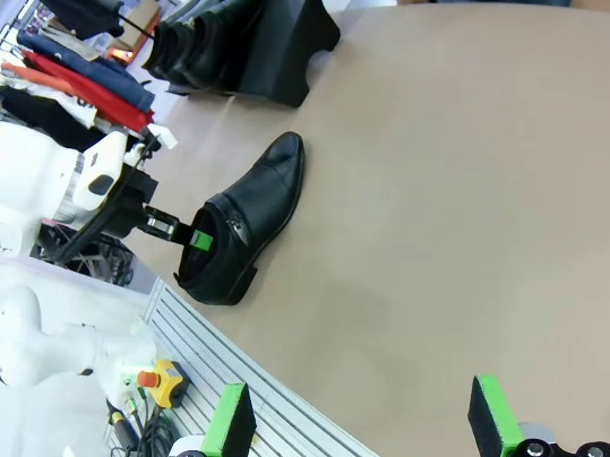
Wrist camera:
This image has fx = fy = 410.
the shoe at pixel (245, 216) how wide about 10.2 cm
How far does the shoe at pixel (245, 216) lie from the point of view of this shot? about 53.2 cm
